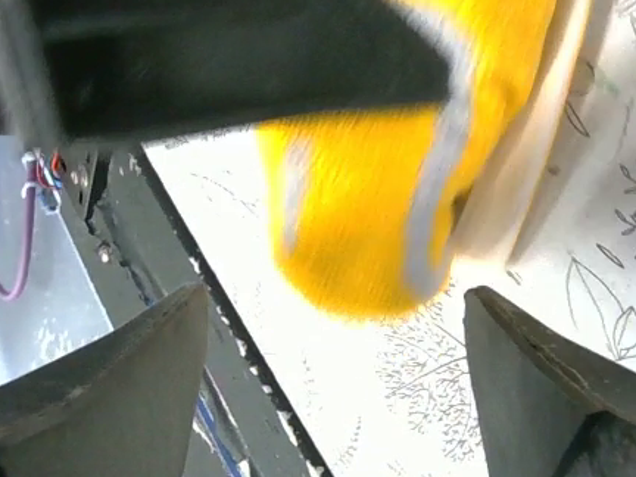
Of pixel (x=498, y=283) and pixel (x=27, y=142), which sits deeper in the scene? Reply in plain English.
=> Of pixel (x=498, y=283) and pixel (x=27, y=142), the one sitting further away is pixel (x=498, y=283).
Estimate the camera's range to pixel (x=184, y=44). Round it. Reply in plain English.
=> The scene depth at pixel (x=184, y=44) is 0.13 m.
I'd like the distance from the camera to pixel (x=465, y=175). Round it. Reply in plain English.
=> The z-distance from the camera to pixel (x=465, y=175) is 0.14 m.
